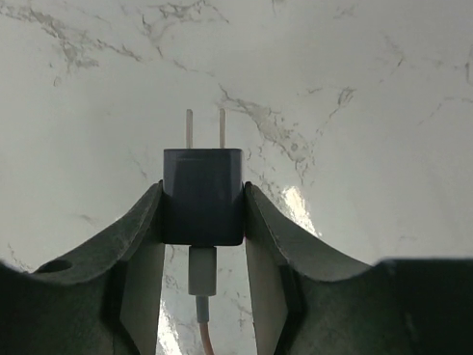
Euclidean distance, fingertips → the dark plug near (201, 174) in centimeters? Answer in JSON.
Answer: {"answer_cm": 1.6}
